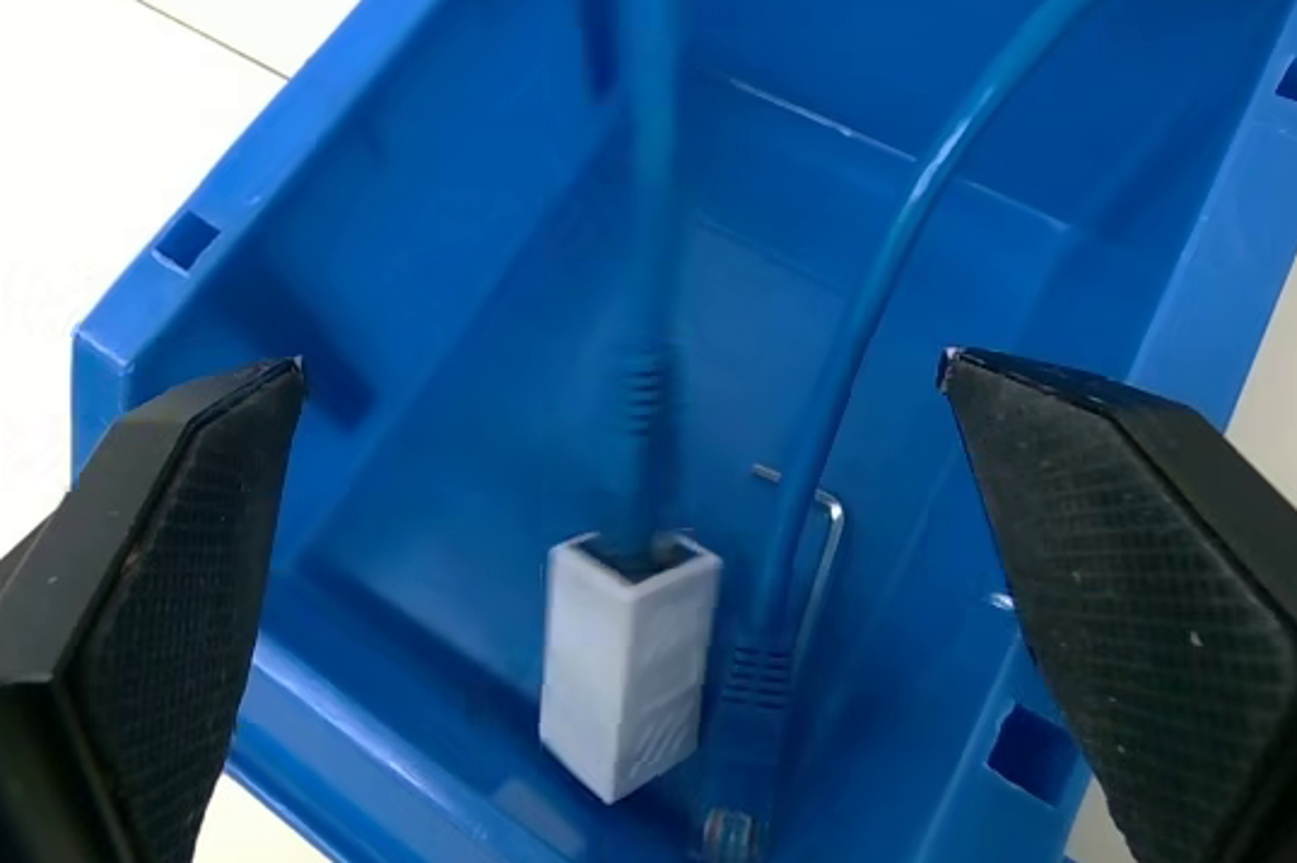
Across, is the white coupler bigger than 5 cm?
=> no
